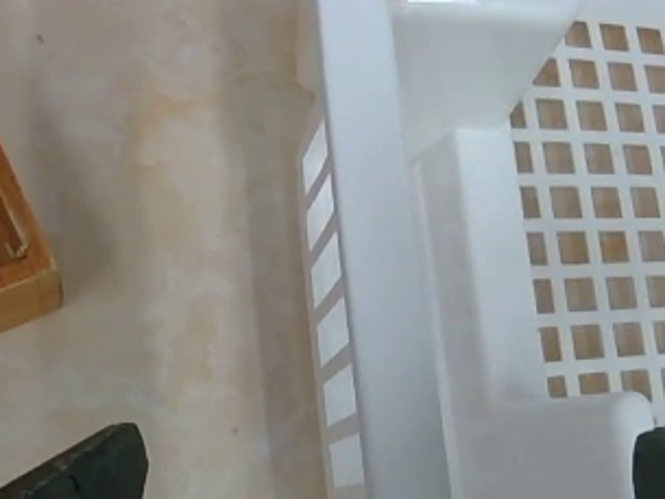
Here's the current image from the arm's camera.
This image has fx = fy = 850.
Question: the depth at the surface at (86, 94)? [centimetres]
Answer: 32.2 cm

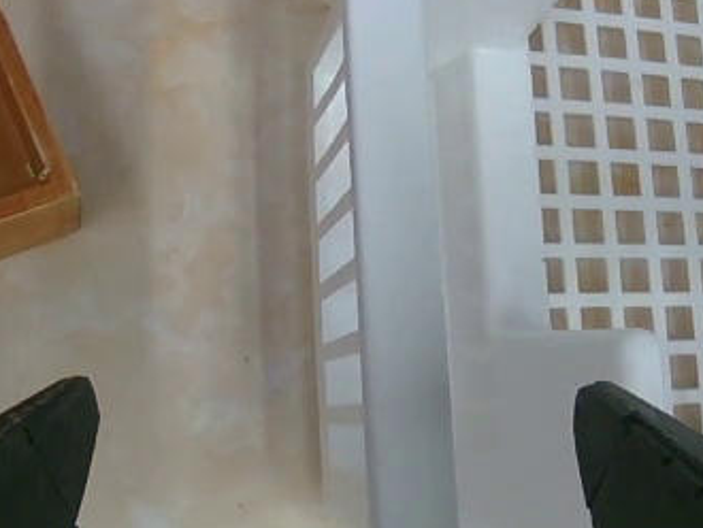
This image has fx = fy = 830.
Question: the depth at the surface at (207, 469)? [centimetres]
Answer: 28.1 cm

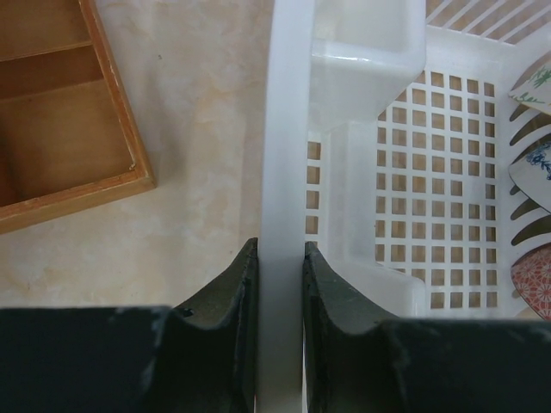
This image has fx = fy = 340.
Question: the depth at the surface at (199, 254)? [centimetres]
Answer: 25.1 cm

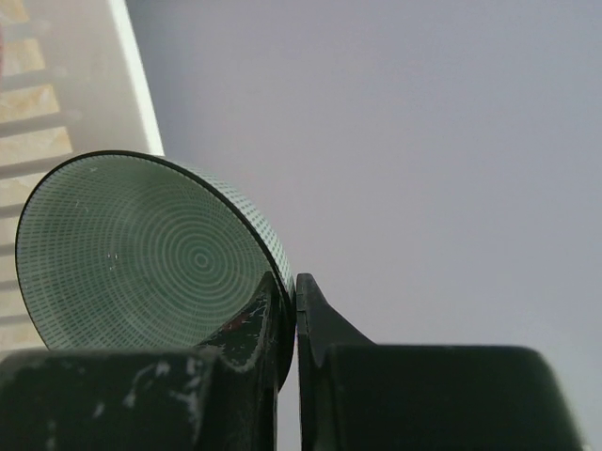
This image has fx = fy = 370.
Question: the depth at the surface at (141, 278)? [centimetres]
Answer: 17.5 cm

